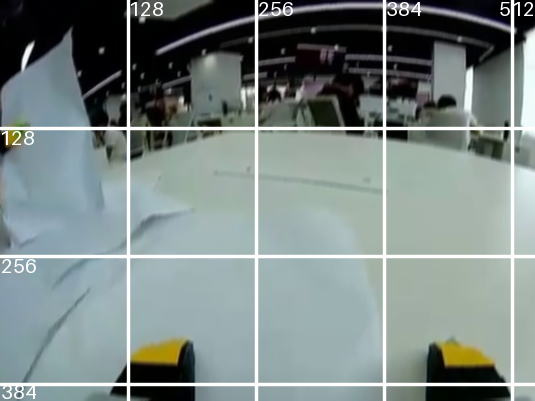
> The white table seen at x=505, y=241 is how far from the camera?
About 18 centimeters
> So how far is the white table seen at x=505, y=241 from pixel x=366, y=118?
About 283 centimeters
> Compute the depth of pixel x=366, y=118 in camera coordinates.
About 268 centimeters
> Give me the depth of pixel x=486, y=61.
About 355 centimeters
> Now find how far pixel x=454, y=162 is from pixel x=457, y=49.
About 559 centimeters
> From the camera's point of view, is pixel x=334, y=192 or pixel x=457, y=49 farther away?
Pixel x=457, y=49
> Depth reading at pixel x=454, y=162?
About 51 centimeters
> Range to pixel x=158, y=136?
About 404 centimeters
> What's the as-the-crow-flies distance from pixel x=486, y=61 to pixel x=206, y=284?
About 681 centimeters
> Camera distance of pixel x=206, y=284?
About 17 centimeters
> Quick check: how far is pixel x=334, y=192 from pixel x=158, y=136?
About 435 centimeters
